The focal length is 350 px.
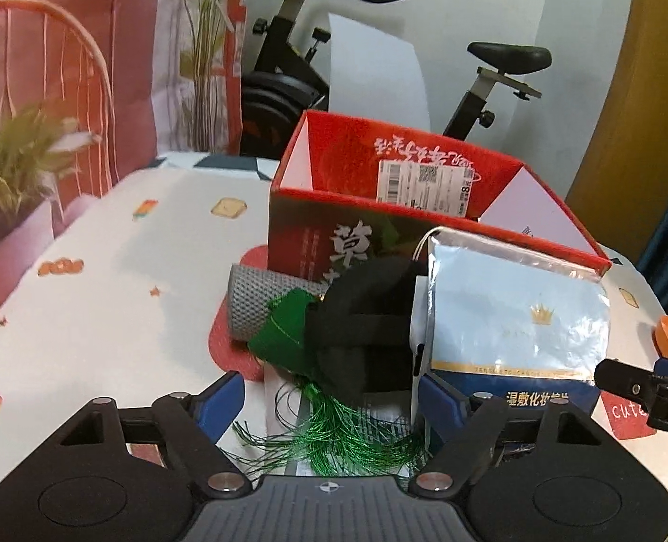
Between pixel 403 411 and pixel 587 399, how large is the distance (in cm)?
14.4

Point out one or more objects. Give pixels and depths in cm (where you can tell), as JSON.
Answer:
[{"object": "black fabric pouch", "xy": [366, 325], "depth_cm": 21.0}, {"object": "open red cardboard box", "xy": [337, 207], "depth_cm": 23.5}, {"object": "grey mesh roll", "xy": [257, 302]}, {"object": "tablecloth", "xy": [101, 306], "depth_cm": 28.1}, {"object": "exercise bike", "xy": [290, 70], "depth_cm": 88.0}, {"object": "potted plant", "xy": [2, 165]}]

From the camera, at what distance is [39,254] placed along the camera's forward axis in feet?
1.009

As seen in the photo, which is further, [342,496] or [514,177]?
[514,177]

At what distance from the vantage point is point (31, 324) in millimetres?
244

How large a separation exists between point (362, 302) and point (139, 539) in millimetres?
182

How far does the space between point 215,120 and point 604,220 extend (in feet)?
3.189

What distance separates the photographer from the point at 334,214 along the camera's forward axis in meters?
0.239

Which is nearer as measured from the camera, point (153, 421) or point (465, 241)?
point (153, 421)

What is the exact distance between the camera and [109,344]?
0.252 m

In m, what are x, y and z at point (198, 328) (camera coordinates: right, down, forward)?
(-0.116, 0.048, 0.284)

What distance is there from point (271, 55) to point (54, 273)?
83.0cm

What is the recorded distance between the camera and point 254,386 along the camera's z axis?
25.2 cm

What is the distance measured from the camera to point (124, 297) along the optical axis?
0.966ft

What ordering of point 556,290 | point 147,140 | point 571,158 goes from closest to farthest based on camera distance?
point 556,290, point 147,140, point 571,158

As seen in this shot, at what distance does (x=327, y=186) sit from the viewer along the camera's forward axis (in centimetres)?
45.9

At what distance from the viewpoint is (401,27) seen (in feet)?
3.223

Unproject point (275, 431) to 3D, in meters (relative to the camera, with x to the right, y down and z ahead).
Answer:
(-0.039, 0.106, 0.216)
